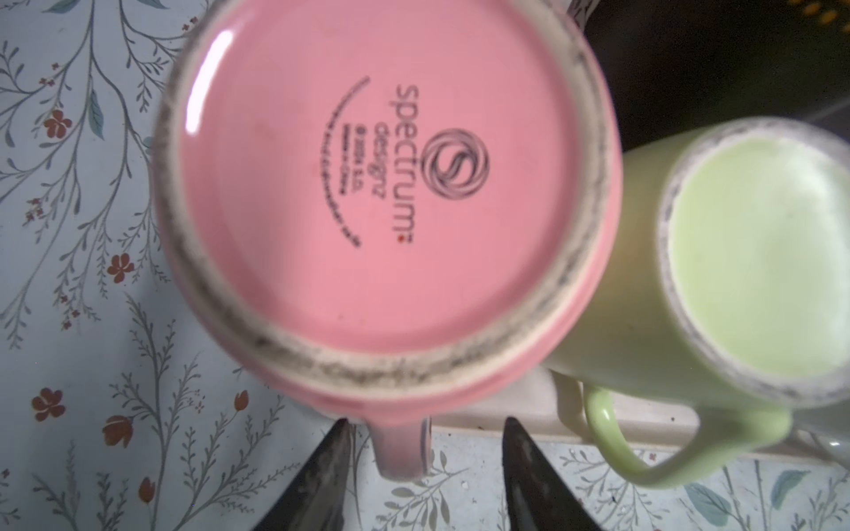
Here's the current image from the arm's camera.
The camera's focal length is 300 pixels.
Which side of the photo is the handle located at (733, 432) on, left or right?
right

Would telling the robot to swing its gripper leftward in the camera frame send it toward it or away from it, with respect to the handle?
away from it

